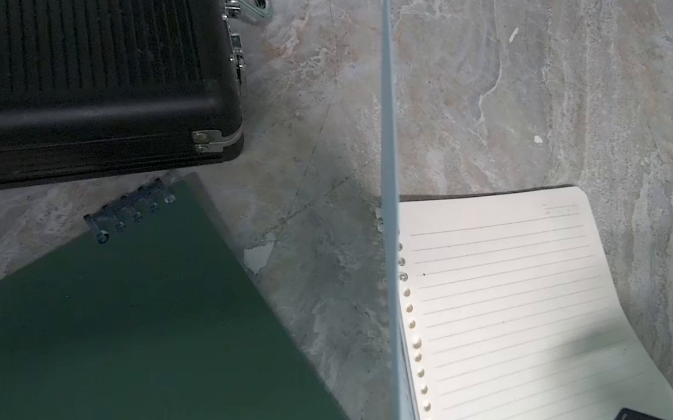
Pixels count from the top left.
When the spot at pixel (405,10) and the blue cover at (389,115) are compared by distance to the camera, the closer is the blue cover at (389,115).
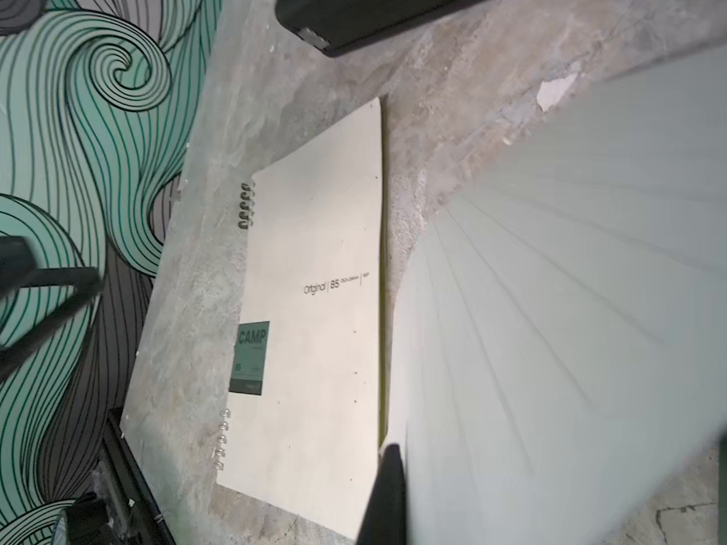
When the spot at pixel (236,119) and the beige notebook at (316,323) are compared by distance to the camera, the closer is the beige notebook at (316,323).
